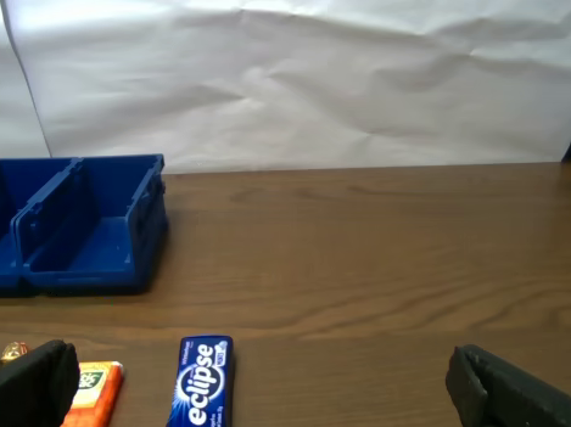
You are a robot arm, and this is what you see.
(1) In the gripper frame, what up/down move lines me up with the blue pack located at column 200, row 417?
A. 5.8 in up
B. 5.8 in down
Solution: B
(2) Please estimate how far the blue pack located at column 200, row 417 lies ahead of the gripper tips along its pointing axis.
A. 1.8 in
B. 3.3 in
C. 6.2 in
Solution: B
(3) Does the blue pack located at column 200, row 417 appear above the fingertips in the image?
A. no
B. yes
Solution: A
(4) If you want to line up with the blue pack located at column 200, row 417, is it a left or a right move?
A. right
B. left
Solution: B
